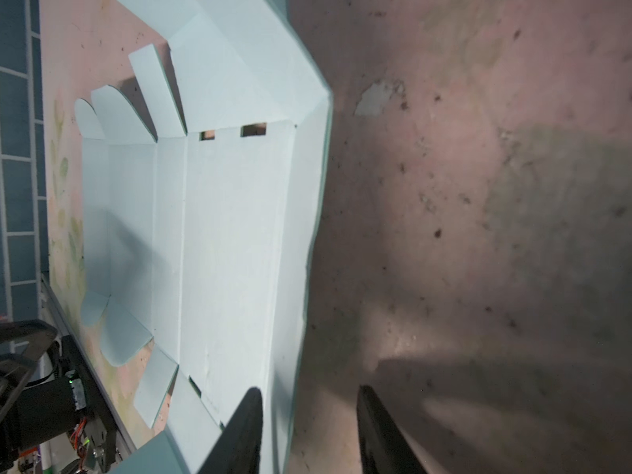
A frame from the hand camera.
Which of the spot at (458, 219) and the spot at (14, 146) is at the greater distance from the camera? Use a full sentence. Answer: Of the spot at (458, 219) and the spot at (14, 146), the more distant from the viewpoint is the spot at (14, 146).
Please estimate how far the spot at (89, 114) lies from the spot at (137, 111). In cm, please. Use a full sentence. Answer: The distance separating the spot at (89, 114) and the spot at (137, 111) is roughly 8.6 cm.
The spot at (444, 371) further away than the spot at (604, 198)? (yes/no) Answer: Yes.
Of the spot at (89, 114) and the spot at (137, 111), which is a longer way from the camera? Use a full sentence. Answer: As for the spot at (89, 114) and the spot at (137, 111), the farther away is the spot at (89, 114).
